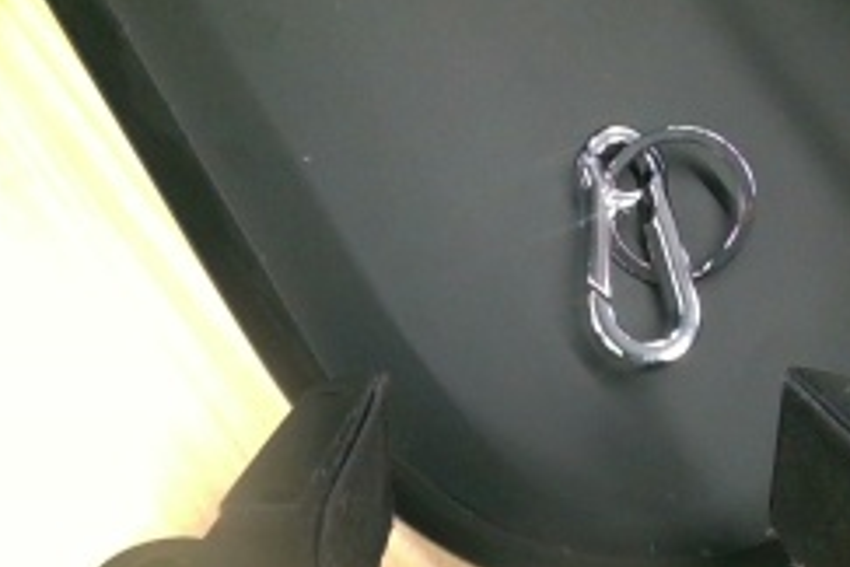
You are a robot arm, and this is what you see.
Q: Measure the width of the small silver carabiner clip at <617, 152> from the image. Use cm.
A: about 2.9 cm
Q: The small silver carabiner clip at <617, 152> length, in cm?
A: about 4.7 cm
